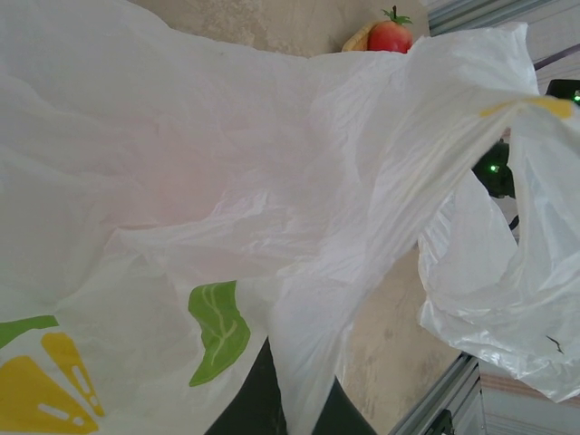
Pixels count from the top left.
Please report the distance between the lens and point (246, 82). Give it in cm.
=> 31.2 cm, roughly.
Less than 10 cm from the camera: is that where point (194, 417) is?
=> No
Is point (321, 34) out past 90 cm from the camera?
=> No
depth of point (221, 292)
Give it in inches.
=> Maybe 9.3 in.
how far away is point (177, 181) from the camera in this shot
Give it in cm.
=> Its depth is about 26.3 cm.
